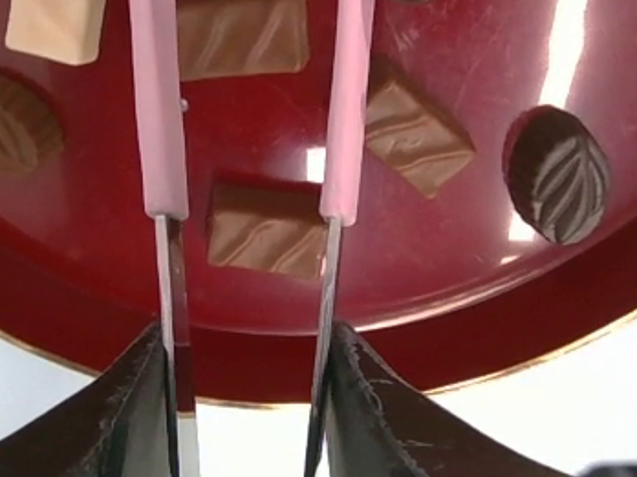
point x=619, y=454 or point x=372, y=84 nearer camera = point x=372, y=84
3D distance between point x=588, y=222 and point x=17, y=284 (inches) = 7
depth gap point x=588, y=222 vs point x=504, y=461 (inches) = 5
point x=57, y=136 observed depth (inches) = 8
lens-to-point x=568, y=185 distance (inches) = 8
